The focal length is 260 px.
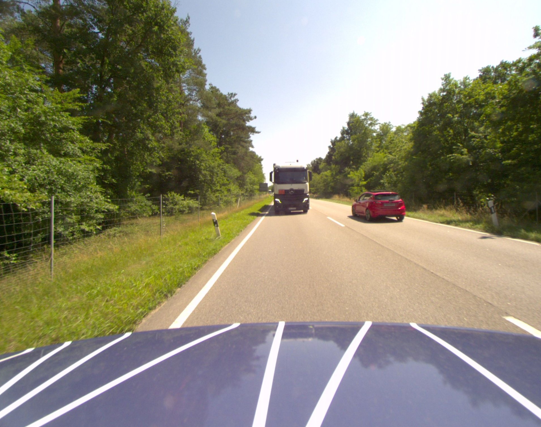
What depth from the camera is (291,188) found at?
60.8 feet

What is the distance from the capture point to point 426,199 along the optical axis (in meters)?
19.5

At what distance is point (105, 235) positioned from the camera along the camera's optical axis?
1329 centimetres

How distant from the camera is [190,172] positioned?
27859 millimetres

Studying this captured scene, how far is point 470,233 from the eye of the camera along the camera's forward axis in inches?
356

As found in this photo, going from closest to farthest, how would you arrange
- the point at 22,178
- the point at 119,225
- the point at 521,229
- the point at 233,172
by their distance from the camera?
the point at 22,178 < the point at 521,229 < the point at 119,225 < the point at 233,172

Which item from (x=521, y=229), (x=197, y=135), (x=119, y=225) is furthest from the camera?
(x=197, y=135)

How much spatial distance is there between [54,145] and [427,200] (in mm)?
22487

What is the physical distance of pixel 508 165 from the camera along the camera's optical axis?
43.5ft

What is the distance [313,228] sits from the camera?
37.3 feet

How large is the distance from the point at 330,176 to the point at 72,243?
51.5 metres

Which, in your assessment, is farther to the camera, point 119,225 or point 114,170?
point 119,225

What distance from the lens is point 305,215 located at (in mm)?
17048

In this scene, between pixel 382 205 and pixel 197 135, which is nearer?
pixel 382 205

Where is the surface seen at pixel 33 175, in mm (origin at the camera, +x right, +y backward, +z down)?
(-7130, -8023, -1166)

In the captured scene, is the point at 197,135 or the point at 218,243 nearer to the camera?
the point at 218,243

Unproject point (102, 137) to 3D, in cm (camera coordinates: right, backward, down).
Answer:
(-1008, -1566, -460)

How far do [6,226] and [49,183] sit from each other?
4.51 meters

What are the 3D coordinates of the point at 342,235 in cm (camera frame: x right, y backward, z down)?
(265, -929, 79)

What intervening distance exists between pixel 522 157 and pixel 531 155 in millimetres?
1741

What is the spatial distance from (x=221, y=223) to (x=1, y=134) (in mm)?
8460

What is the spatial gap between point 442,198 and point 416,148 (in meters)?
5.22

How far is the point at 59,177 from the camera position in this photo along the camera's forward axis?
8.40 meters
